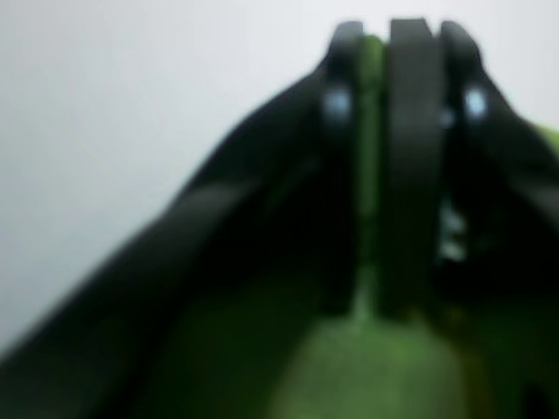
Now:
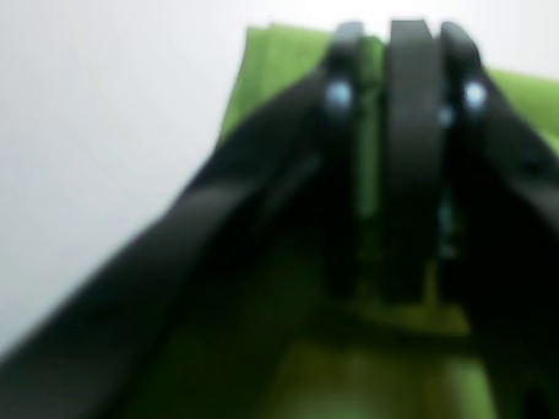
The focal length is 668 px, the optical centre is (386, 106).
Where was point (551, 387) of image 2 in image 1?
on the gripper
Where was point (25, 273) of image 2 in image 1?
out of view
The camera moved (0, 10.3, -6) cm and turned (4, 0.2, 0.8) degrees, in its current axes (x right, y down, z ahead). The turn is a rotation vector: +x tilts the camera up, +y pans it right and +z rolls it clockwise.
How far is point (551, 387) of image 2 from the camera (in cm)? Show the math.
In image 1: it moves with the camera, so can't triangulate
Depth ≈ 7.4 cm
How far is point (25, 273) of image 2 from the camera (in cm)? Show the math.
In image 1: out of view, so can't triangulate
Depth ≈ 13.7 cm
